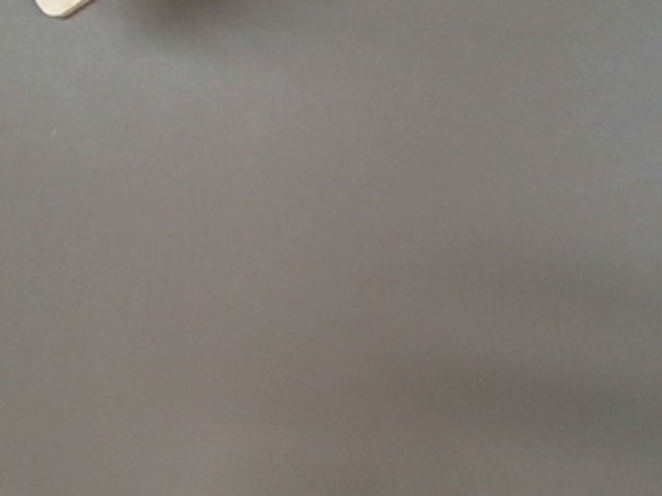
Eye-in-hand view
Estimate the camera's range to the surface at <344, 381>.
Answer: 0.672m from the camera.
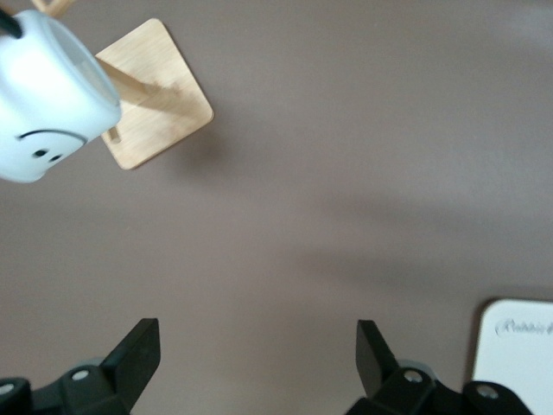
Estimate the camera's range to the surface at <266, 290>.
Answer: 0.521m from the camera.
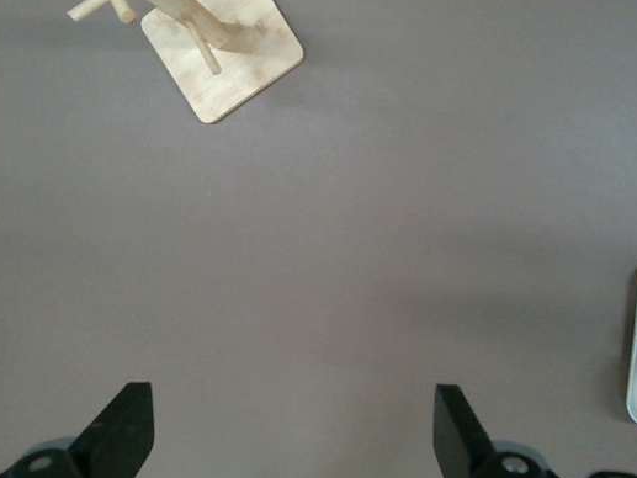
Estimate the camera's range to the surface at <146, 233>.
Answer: 0.665m from the camera.
